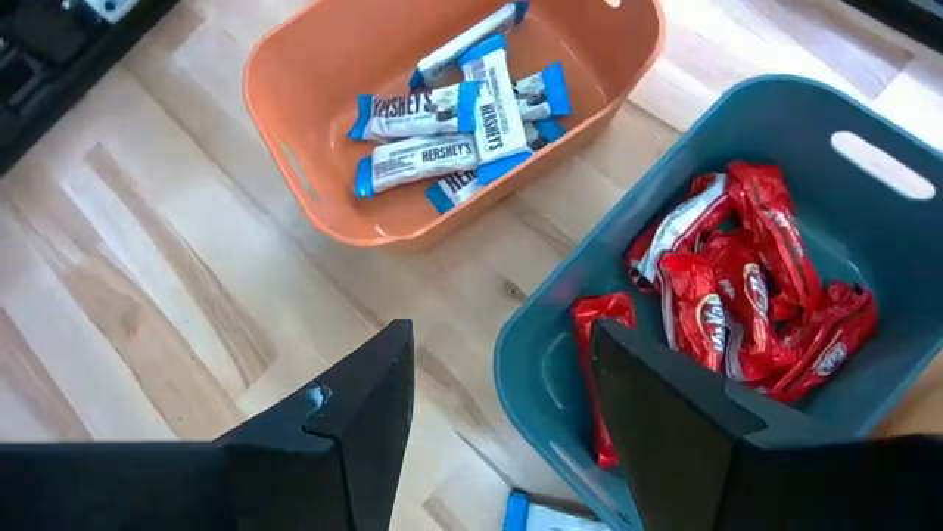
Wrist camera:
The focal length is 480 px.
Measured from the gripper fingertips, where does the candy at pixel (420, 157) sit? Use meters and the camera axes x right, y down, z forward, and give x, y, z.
-0.040, -0.084, 0.187
